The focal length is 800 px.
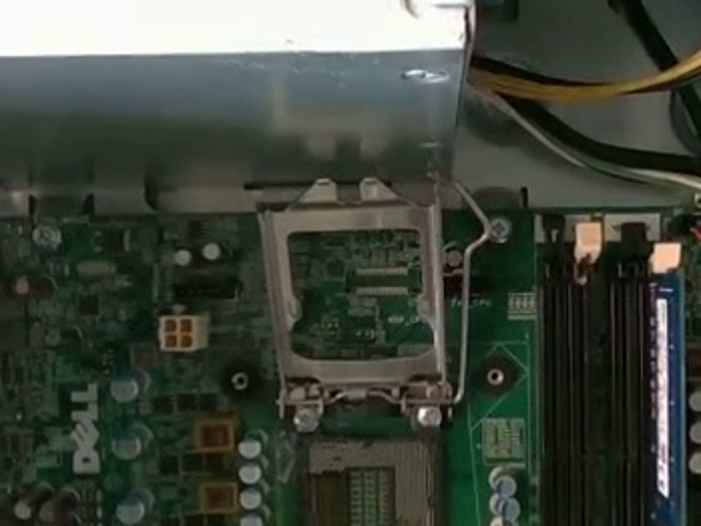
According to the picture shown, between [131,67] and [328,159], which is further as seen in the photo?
[328,159]

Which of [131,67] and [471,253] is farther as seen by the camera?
[471,253]

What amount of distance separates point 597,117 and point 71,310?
0.168 meters

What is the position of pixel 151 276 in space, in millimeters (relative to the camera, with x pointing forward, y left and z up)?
(241, 57, -4)

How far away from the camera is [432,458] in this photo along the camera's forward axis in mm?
230

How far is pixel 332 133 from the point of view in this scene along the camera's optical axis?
0.501 feet

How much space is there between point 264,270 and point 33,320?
7.0cm

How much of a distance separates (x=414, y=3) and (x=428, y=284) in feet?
0.429

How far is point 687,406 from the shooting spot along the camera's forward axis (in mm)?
215

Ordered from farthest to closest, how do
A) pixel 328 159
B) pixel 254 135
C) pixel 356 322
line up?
pixel 356 322, pixel 328 159, pixel 254 135

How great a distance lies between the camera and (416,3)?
0.304ft

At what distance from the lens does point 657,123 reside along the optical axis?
237 mm

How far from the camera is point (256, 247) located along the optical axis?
0.238 meters

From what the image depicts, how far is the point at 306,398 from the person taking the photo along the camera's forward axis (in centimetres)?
23.1

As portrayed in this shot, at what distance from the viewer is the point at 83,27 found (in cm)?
9.7

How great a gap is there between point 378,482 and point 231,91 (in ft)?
0.490

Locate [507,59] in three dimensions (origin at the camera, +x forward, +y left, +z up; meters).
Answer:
(0.241, -0.048, 0.062)

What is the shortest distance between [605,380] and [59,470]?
0.534 ft

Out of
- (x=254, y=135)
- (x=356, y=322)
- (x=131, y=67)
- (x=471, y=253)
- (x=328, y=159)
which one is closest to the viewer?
(x=131, y=67)

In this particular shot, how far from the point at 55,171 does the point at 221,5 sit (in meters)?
0.141

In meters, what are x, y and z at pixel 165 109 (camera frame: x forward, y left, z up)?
(0.131, 0.029, 0.024)

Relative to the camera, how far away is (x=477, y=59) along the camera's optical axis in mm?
217

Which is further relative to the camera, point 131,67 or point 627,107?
point 627,107
